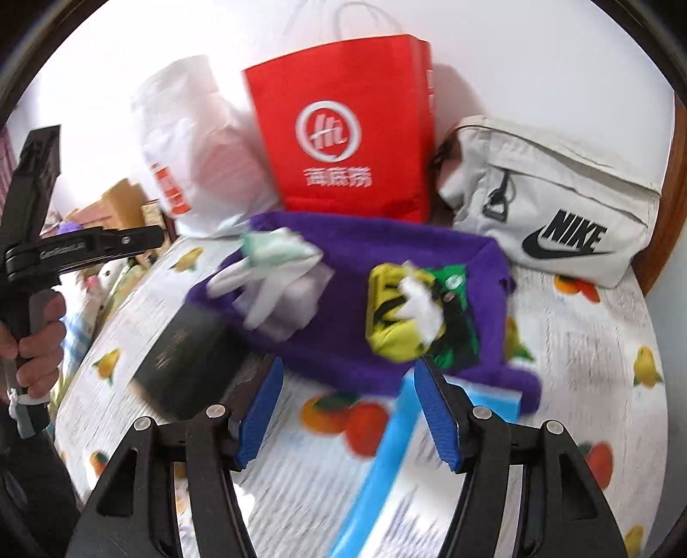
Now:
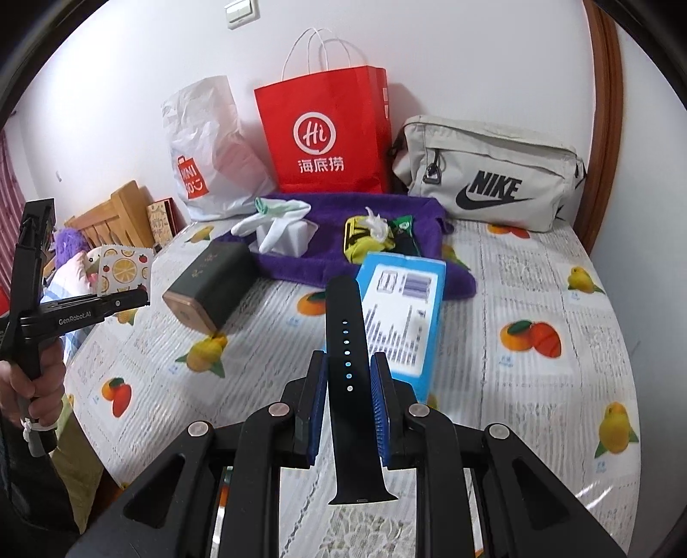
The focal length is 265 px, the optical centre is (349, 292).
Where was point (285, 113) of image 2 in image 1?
[286, 102]
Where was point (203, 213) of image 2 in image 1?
[191, 230]
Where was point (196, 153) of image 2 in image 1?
[170, 162]
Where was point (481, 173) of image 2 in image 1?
[562, 213]
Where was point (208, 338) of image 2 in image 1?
hidden
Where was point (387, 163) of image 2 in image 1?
[428, 178]
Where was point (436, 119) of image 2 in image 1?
[508, 125]
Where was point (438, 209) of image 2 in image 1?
[499, 258]
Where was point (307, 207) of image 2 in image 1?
[315, 255]
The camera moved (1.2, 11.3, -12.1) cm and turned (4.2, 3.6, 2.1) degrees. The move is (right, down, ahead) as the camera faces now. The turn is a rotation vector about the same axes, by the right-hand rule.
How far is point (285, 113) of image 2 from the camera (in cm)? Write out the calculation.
Same point in image 1: (286, 102)
Lens distortion: too large to triangulate
Depth ≈ 40.5 cm
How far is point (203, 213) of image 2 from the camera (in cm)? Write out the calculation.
Same point in image 1: (191, 230)
Lens distortion: too large to triangulate
Depth ≈ 55.5 cm
